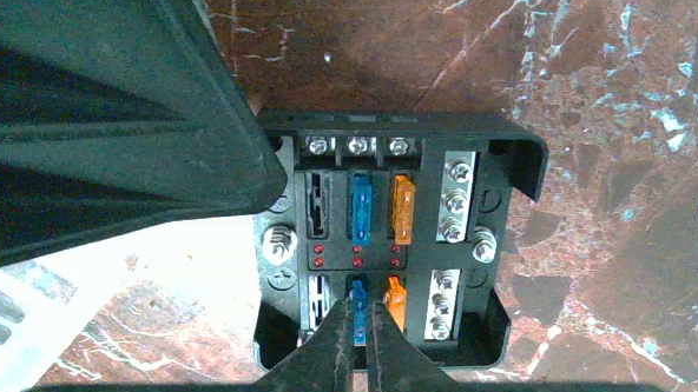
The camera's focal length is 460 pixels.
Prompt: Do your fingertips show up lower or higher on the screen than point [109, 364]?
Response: higher

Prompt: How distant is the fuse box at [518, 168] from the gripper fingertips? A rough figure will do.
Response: 3 in

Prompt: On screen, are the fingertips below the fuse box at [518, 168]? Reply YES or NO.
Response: YES

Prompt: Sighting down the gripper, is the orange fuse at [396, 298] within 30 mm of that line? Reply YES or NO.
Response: YES

